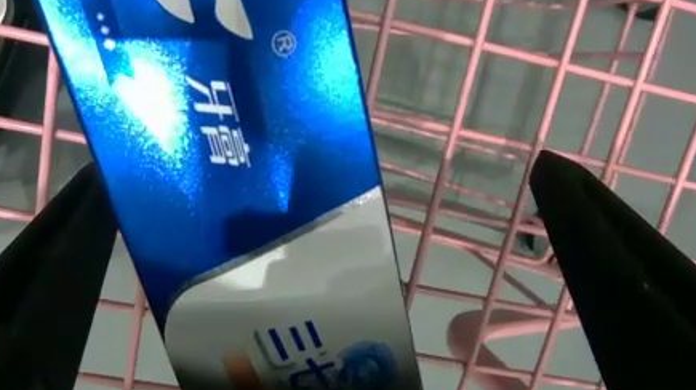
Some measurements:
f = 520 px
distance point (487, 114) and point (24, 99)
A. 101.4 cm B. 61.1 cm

B

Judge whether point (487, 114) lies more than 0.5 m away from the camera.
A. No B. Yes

B

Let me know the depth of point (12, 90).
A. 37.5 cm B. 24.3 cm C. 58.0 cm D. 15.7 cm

C

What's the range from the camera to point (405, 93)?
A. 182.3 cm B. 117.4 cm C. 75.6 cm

C

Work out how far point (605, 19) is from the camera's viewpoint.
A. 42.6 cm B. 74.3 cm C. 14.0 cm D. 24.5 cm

B

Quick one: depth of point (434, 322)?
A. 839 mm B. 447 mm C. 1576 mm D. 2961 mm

A

